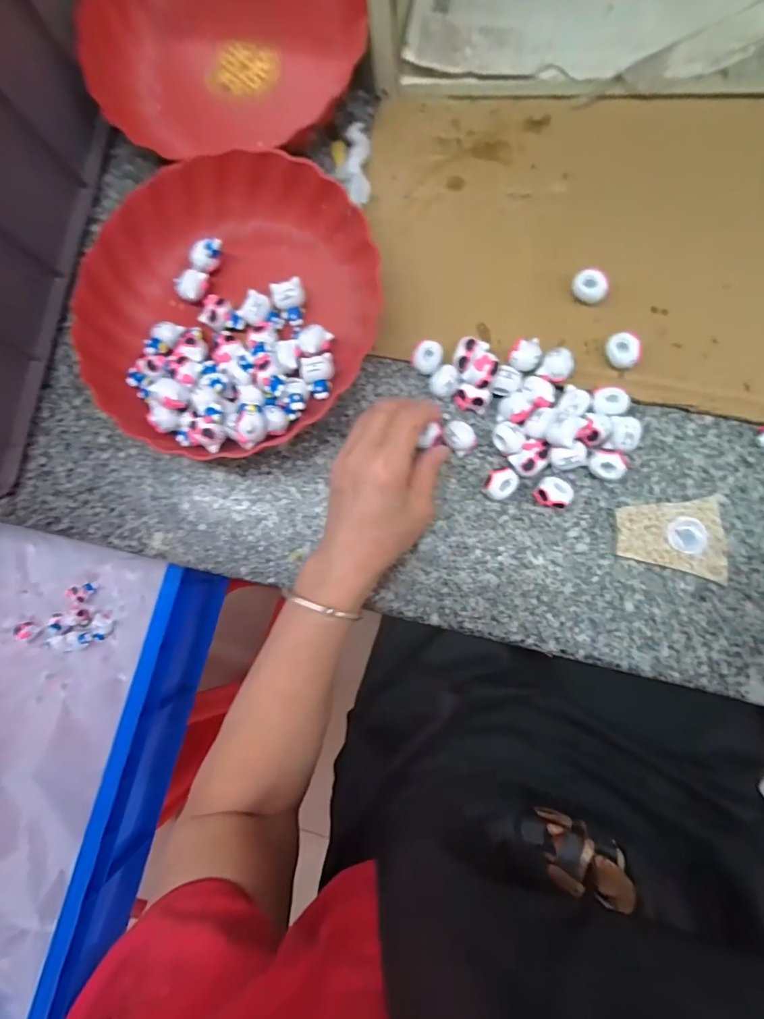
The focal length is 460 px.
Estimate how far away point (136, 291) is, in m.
0.351
